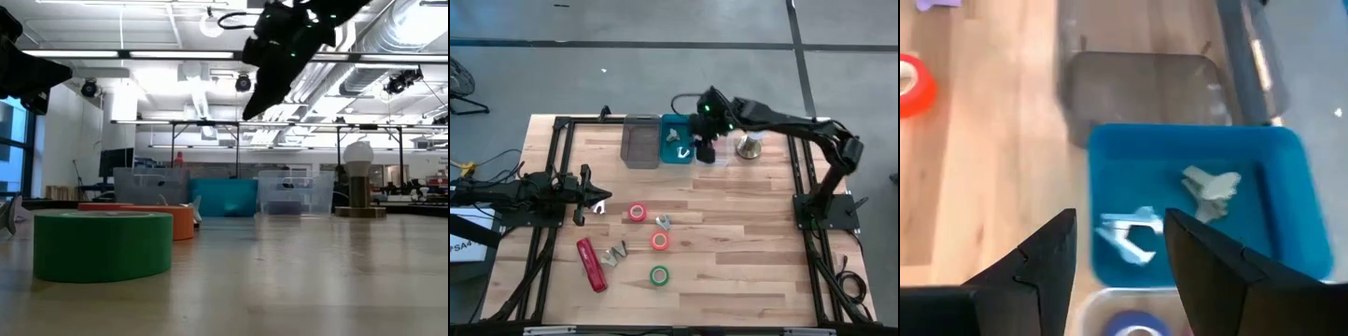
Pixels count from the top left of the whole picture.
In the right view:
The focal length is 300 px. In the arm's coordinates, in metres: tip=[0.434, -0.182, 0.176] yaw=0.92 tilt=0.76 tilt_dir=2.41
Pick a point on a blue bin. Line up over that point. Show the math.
Blue bin: pixel (1297, 187)
Going straight down, the gripper lands at: (1093, 265)
Error right in the picture: about 0.175 m
Error up in the picture: about 0.062 m
Picture right, in the arm's axes = (cos(yaw), sin(yaw)) = (cos(0.92), sin(0.92)) = (0.606, 0.796)
Picture up, in the arm's axes = (-sin(yaw), cos(yaw)) = (-0.796, 0.606)
Move = error right * picture right + error up * picture up = 0.175 * (0.606, 0.796) + 0.062 * (-0.796, 0.606) = (0.057, 0.177) m
New position = tip + move = (0.434, -0.182) + (0.057, 0.177) = (0.491, -0.005) m
Length of the move = sqrt(0.057^2 + 0.177^2) = 0.186 m
Already lined up (within 0.02 m)? 0.186 >= 0.02, so no
